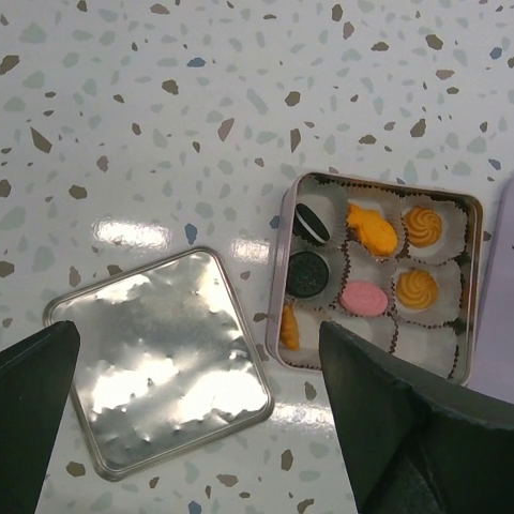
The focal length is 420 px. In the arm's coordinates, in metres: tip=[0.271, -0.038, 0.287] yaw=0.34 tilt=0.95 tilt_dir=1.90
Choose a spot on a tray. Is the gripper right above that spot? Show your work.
Tray: pixel (168, 380)
Going straight down, the gripper lands at: (201, 315)
Error right in the image ≈ -0.032 m
Error up in the image ≈ -0.065 m
Image right, in the arm's axes = (cos(yaw), sin(yaw)) = (cos(0.34), sin(0.34)) = (0.943, 0.333)
Image up, in the arm's axes = (-sin(yaw), cos(yaw)) = (-0.333, 0.943)
Move = error right * image right + error up * image up = -0.032 * (0.943, 0.333) + (-0.065) * (-0.333, 0.943) = (-0.009, -0.072) m
Goal = tip + move = (0.271, -0.038) + (-0.009, -0.072) = (0.262, -0.110) m
Distance to move = sqrt((-0.009)^2 + (-0.072)^2) = 0.073 m
Lined up (within 0.02 m)? 0.073 >= 0.02, so no
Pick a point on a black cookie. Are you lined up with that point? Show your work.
Black cookie: pixel (310, 272)
Going straight down, the gripper lands at: (201, 315)
Error right in the image ≈ 0.106 m
Error up in the image ≈ 0.042 m
Image right, in the arm's axes = (cos(yaw), sin(yaw)) = (cos(0.34), sin(0.34)) = (0.943, 0.333)
Image up, in the arm's axes = (-sin(yaw), cos(yaw)) = (-0.333, 0.943)
Move = error right * image right + error up * image up = 0.106 * (0.943, 0.333) + 0.042 * (-0.333, 0.943) = (0.086, 0.075) m
Goal = tip + move = (0.271, -0.038) + (0.086, 0.075) = (0.357, 0.037) m
Distance to move = sqrt(0.086^2 + 0.075^2) = 0.114 m
Lined up (within 0.02 m)? 0.114 >= 0.02, so no
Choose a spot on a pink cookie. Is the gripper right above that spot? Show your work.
Pink cookie: pixel (361, 299)
Going straight down, the gripper lands at: (201, 315)
Error right in the image ≈ 0.152 m
Error up in the image ≈ 0.015 m
Image right, in the arm's axes = (cos(yaw), sin(yaw)) = (cos(0.34), sin(0.34)) = (0.943, 0.333)
Image up, in the arm's axes = (-sin(yaw), cos(yaw)) = (-0.333, 0.943)
Move = error right * image right + error up * image up = 0.152 * (0.943, 0.333) + 0.015 * (-0.333, 0.943) = (0.138, 0.065) m
Goal = tip + move = (0.271, -0.038) + (0.138, 0.065) = (0.409, 0.027) m
Distance to move = sqrt(0.138^2 + 0.065^2) = 0.153 m
Lined up (within 0.02 m)? 0.153 >= 0.02, so no
